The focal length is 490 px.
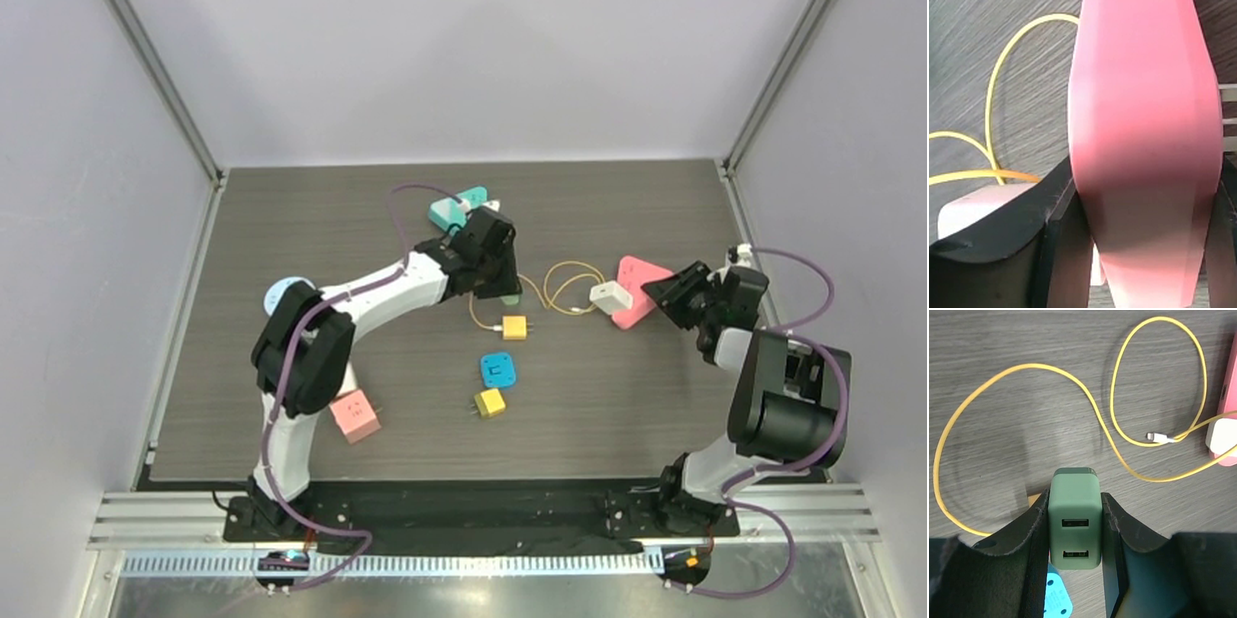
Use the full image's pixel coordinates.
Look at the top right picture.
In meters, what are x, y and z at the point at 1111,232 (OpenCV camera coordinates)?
(0.007, 0.019, 0.120)

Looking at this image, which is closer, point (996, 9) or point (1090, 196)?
point (1090, 196)

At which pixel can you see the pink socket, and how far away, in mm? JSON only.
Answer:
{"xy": [1134, 90], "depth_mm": 97}

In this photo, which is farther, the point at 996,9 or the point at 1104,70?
the point at 996,9

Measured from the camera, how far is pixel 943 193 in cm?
41.6

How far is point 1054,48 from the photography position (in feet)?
0.904

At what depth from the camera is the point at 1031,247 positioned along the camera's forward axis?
0.079m

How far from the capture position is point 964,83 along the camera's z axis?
36.9 cm

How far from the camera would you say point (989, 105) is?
13.02 inches

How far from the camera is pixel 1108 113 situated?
9.7cm

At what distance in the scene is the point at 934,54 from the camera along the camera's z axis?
0.407 m

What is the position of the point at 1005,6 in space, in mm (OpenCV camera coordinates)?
(-48, -93, 313)

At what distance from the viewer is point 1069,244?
99 mm

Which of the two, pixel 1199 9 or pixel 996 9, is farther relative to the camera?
pixel 996 9

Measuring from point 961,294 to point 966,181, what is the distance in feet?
1.100

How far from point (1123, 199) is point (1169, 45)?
0.035m

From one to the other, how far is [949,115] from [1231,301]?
1.104 feet
